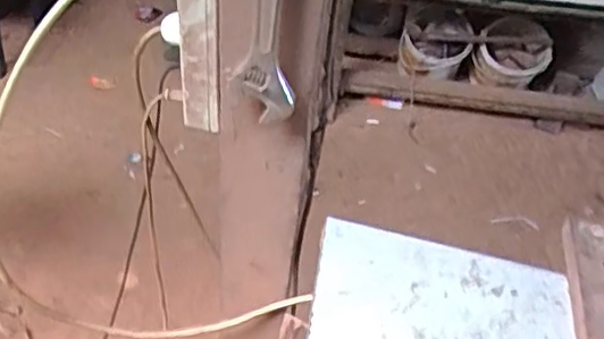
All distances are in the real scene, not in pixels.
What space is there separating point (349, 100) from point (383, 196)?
0.283 meters

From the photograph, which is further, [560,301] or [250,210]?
[250,210]

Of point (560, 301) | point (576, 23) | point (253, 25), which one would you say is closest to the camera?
point (253, 25)

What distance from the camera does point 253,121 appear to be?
0.666 metres

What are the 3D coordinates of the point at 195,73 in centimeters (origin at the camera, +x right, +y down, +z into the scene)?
(-10.3, -9.4, 65.1)

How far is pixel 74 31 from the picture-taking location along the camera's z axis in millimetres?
2078

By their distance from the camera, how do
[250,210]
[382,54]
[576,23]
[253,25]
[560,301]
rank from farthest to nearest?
1. [382,54]
2. [576,23]
3. [250,210]
4. [560,301]
5. [253,25]

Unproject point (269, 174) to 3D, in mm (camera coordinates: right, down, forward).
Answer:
(-36, 5, 740)

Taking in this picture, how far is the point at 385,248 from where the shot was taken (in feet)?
2.354

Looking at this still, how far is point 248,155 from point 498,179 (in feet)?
4.023

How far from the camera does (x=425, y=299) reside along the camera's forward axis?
689 millimetres

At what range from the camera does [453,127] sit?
1887 mm

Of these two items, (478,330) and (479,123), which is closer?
(478,330)

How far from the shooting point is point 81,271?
5.321ft

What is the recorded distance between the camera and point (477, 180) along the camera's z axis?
6.036ft

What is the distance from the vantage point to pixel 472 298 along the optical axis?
69.6 centimetres

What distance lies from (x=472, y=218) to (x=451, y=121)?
0.260 m

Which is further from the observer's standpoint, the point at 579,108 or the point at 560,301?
the point at 579,108

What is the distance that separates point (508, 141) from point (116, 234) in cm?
102.4

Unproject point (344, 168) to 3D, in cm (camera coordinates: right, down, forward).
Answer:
(11.5, -0.5, 195.2)

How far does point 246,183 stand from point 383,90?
1188mm

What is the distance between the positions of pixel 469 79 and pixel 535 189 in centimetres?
32.2

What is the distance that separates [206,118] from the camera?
67.9 centimetres
